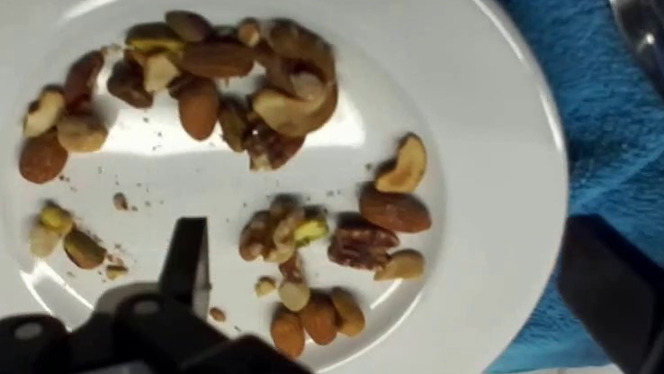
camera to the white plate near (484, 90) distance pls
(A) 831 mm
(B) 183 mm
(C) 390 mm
B

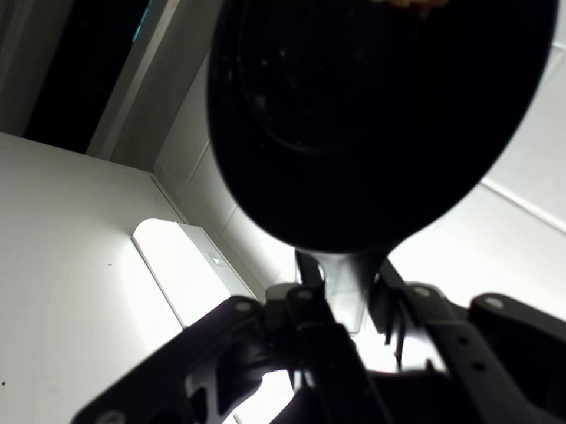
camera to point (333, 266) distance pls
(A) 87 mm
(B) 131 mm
B

